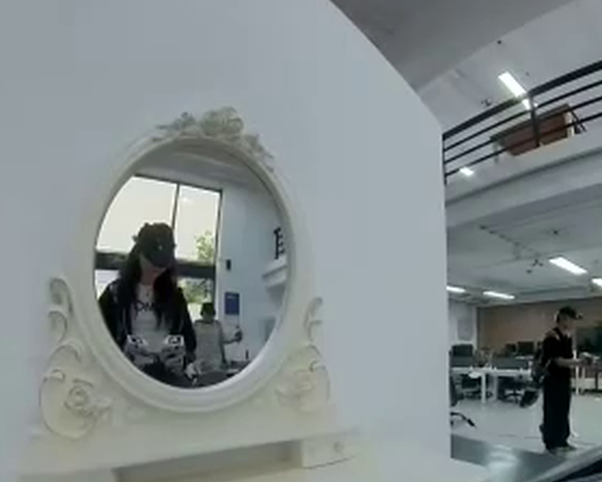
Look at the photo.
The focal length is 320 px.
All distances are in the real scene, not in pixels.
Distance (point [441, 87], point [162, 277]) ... 537.6 centimeters
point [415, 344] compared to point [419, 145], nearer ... Point [415, 344]
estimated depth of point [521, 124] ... 307.6 centimeters
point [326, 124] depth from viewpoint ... 104.7 centimeters
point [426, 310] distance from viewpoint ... 109.4 centimeters
